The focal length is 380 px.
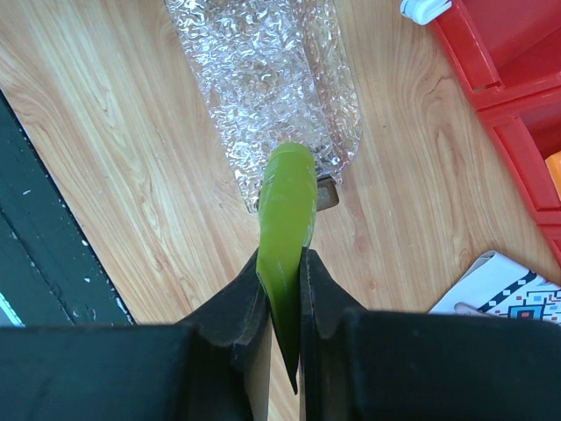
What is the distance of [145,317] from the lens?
418 millimetres

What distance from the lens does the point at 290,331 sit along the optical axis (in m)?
0.111

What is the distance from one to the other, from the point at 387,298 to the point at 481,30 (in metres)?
0.263

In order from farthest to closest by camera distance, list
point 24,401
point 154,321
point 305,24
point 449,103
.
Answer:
1. point 154,321
2. point 449,103
3. point 305,24
4. point 24,401

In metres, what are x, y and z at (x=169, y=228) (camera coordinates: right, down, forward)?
(-0.110, 0.018, 0.376)

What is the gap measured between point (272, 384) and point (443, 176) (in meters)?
0.305

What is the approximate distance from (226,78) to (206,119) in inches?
3.44

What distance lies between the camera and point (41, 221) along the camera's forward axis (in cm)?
37.5

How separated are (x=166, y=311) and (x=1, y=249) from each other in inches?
7.02

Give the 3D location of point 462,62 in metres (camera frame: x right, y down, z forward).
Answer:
(0.136, -0.110, 0.277)

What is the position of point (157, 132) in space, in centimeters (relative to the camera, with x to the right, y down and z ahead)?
(-11.1, -7.0, 34.1)

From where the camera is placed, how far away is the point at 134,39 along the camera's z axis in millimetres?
312

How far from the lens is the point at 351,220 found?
1.199 ft

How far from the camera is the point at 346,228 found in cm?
36.9

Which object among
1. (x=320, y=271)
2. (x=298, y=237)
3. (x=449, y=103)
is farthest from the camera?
(x=449, y=103)

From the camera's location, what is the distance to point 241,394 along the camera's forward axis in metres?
0.063

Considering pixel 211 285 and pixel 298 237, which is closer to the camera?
pixel 298 237

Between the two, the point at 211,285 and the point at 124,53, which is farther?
the point at 211,285

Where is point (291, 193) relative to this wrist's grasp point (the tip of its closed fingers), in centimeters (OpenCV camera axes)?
(0.9, -2.4, 0.6)

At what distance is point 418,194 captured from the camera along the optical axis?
1.159ft

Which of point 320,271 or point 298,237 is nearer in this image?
point 320,271

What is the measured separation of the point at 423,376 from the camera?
0.101 ft

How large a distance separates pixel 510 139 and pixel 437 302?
0.185 m

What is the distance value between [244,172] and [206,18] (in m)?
0.104

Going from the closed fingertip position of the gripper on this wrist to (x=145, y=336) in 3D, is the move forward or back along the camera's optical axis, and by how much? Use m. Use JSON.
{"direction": "back", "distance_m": 0.116}

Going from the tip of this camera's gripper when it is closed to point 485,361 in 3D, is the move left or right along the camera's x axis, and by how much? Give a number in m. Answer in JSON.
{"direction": "right", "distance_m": 0.021}

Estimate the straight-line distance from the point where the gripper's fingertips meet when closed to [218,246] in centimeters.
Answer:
24.0
